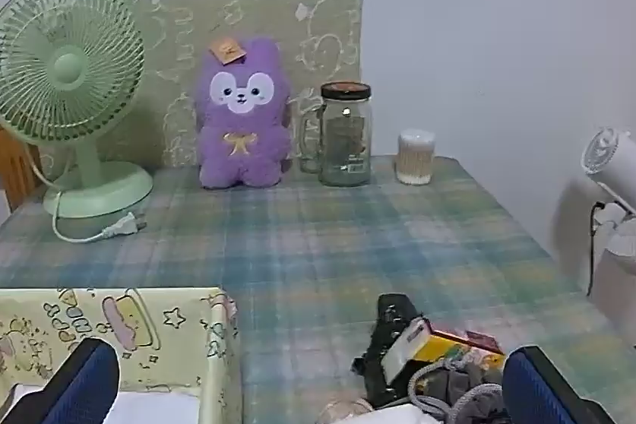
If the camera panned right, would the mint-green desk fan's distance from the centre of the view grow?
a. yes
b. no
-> a
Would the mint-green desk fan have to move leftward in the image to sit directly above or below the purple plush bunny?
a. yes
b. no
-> b
